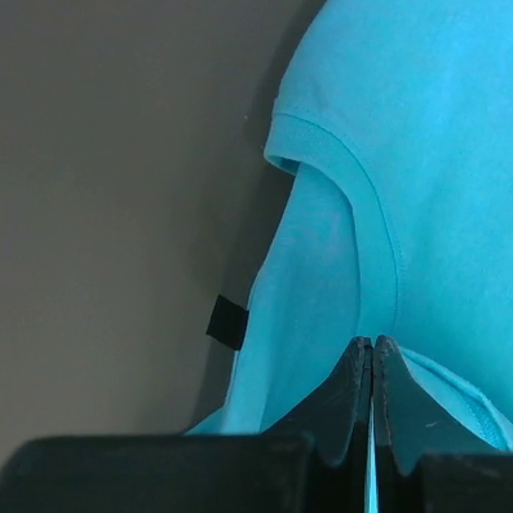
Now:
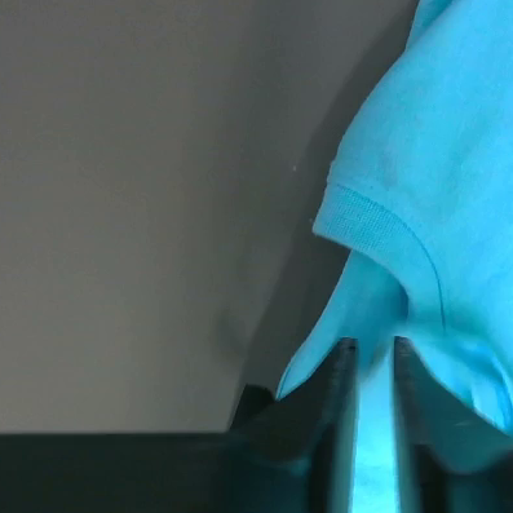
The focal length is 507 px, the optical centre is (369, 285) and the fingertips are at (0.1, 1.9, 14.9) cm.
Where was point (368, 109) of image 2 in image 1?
[300, 51]
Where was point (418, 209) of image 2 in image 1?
[349, 129]
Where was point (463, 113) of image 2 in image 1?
[378, 52]
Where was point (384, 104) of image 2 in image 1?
[311, 45]
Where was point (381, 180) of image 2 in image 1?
[315, 104]
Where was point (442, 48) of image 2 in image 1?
[353, 0]
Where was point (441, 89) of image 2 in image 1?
[357, 32]
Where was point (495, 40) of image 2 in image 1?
out of view
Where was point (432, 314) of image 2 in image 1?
[376, 226]
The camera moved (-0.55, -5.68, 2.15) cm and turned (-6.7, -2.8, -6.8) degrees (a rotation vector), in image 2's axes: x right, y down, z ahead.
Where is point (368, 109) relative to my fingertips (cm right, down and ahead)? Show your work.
Same point in image 1: (300, 51)
Lens distortion: small
Corrected for the turn = (300, 51) rotated by (6.7, 2.8, 6.8) degrees = (355, -30)
Shift in y = -30 − 109 = -139 px
Pixels from centre = -30 − 285 = -315 px
Depth = (focal length × move down − pixels from centre × move ahead) / shift = (507 × (-5.68) − (-315) × 2.15) / (-139) = (-2879.76 − (-677.25)) / (-139) = -2202.51 / (-139) = 15.8 cm
Right of the camera = (x − centre x) × depth / focal length = (368 − 369) × 15.8 / 507 = 0.0 cm
Down from the camera = (y − centre y) × depth / focal length = (109 − 285) × 15.8 / 507 = -5.5 cm
From the fingertips = (right, down, depth) − fingertips = (0.0, -5.5, 15.8) − (0.1, 1.9, 14.9) = (-0.1, -7.4, 0.9) cm
Would the fingertips close on that exact spot? no
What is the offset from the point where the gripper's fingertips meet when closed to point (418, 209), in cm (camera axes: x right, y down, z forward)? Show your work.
Same point in image 1: (349, 129)
Lens distortion: small
Corrected for the turn = (349, 129) rotated by (6.7, 2.8, 6.8) degrees = (396, 62)
Shift in y = 62 − 209 = -147 px
Pixels from centre = 62 − 285 = -223 px
Depth = (focal length × move down − pixels from centre × move ahead) / shift = (507 × (-5.68) − (-223) × 2.15) / (-147) = (-2879.76 − (-479.45)) / (-147) = -2400.31 / (-147) = 16.3 cm
Right of the camera = (x − centre x) × depth / focal length = (418 − 369) × 16.3 / 507 = 1.6 cm
Down from the camera = (y − centre y) × depth / focal length = (209 − 285) × 16.3 / 507 = -2.4 cm
From the fingertips = (right, down, depth) − fingertips = (1.6, -2.4, 16.3) − (0.1, 1.9, 14.9) = (1.5, -4.3, 1.4) cm
Would the fingertips close on that exact spot? no
